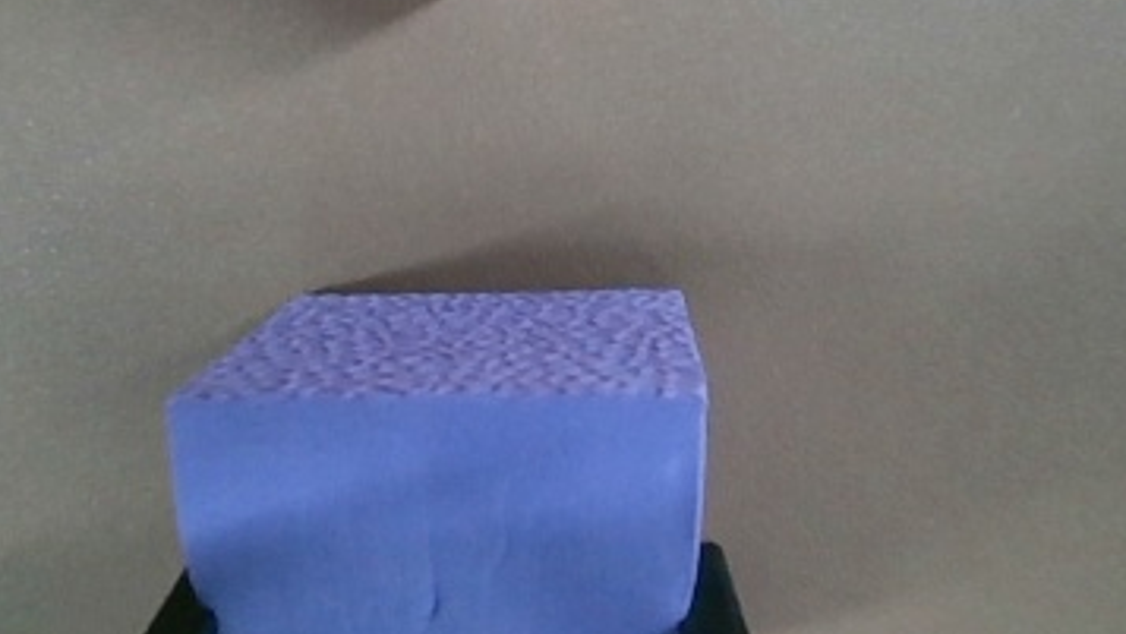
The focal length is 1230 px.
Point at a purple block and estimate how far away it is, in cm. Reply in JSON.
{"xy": [443, 506], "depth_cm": 13.3}
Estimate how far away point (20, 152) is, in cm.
19.3
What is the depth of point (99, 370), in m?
0.195
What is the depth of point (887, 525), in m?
0.192
